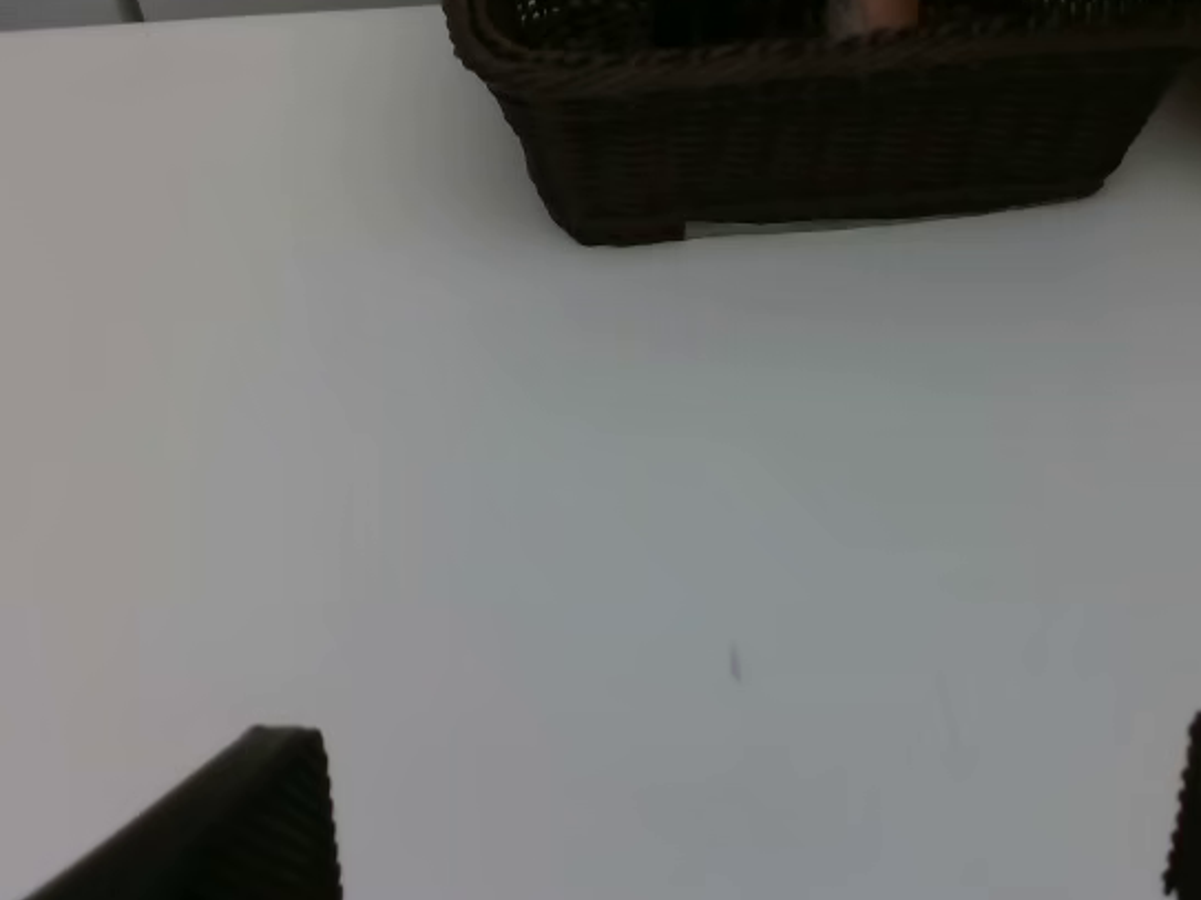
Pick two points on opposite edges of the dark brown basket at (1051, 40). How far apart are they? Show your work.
Actual span ≈ 26.0 cm
Edges: (472, 70), (1177, 70)
Span in the image = 1177 - 472 = 705 px
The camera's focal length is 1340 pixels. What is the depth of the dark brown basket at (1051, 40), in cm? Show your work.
Depth = focal length * actual span / span in the image = 1340 * 26.0 / 705 = 49.4 cm
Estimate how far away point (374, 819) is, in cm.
39.0
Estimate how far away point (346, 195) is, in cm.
56.2
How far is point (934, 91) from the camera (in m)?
0.496
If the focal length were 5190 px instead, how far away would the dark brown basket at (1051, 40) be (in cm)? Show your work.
Depth = focal length * actual span / span in the image = 5190 * 26.0 / 705 = 191.4 cm
